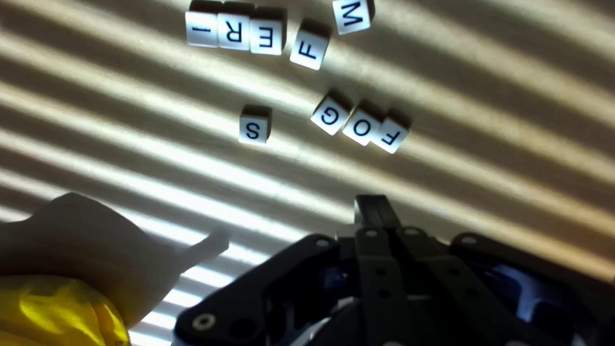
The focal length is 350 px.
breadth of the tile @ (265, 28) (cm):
1.8
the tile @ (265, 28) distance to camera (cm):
20.3
